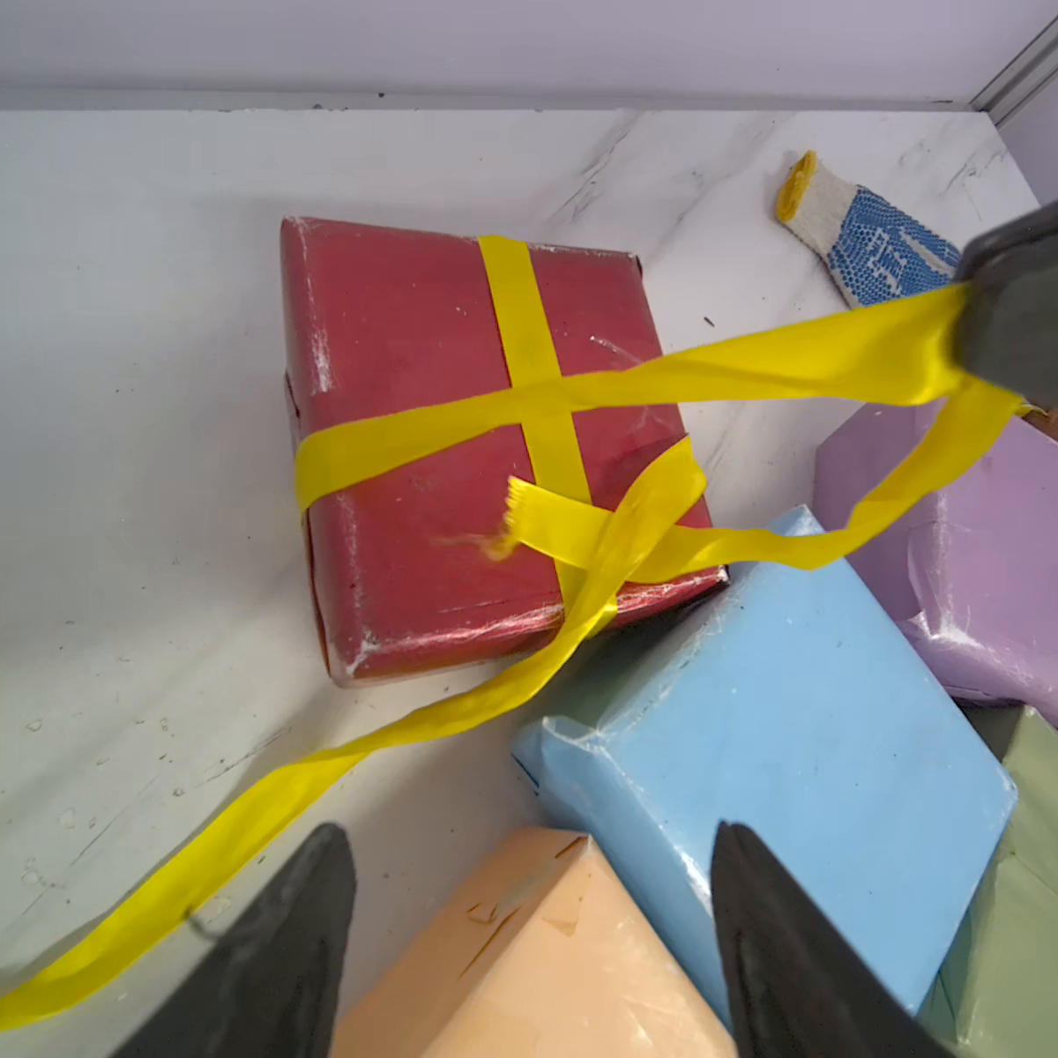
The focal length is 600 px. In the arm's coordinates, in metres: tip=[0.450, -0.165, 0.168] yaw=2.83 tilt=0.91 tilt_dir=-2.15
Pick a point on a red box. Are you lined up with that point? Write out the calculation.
Red box: pixel (394, 343)
Where the gripper would land if lowered vertically: (419, 818)
Error right in the picture ≈ -0.029 m
Error up in the picture ≈ 0.133 m
Picture right, in the arm's axes = (cos(yaw), sin(yaw)) = (cos(2.83), sin(2.83)) = (-0.952, 0.307)
Picture up, in the arm's axes = (-sin(yaw), cos(yaw)) = (-0.307, -0.952)
Move = error right × picture right + error up × picture up = -0.029 × (-0.952, 0.307) + 0.133 × (-0.307, -0.952) = (-0.013, -0.136) m
New position = tip + move = (0.450, -0.165) + (-0.013, -0.136) = (0.437, -0.301) m
Distance to move = √((-0.013)² + (-0.136)²) = 0.137 m
Lined up (within 0.02 m)? 0.137 ≥ 0.02, so no
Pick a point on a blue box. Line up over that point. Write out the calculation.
Blue box: pixel (764, 711)
Where the gripper would land if lowered vertically: (419, 818)
Error right in the picture ≈ 0.099 m
Error up in the picture ≈ 0.031 m
Picture right, in the arm's axes = (cos(yaw), sin(yaw)) = (cos(2.83), sin(2.83)) = (-0.952, 0.307)
Picture up, in the arm's axes = (-sin(yaw), cos(yaw)) = (-0.307, -0.952)
Move = error right × picture right + error up × picture up = 0.099 × (-0.952, 0.307) + 0.031 × (-0.307, -0.952) = (-0.104, 0.001) m
New position = tip + move = (0.450, -0.165) + (-0.104, 0.001) = (0.346, -0.164) m
Distance to move = √((-0.104)² + 0.001²) = 0.104 m
Lined up already (within 0.02 m)? 0.104 ≥ 0.02, so no
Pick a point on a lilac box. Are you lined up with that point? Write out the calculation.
Lilac box: pixel (1000, 575)
Where the gripper would land if lowered vertically: (419, 818)
Error right in the picture ≈ 0.230 m
Error up in the picture ≈ 0.088 m
Picture right, in the arm's axes = (cos(yaw), sin(yaw)) = (cos(2.83), sin(2.83)) = (-0.952, 0.307)
Picture up, in the arm's axes = (-sin(yaw), cos(yaw)) = (-0.307, -0.952)
Move = error right × picture right + error up × picture up = 0.230 × (-0.952, 0.307) + 0.088 × (-0.307, -0.952) = (-0.246, -0.013) m
New position = tip + move = (0.450, -0.165) + (-0.246, -0.013) = (0.204, -0.178) m
Distance to move = √((-0.246)² + (-0.013)²) = 0.246 m
Lined up (within 0.02 m)? 0.246 ≥ 0.02, so no
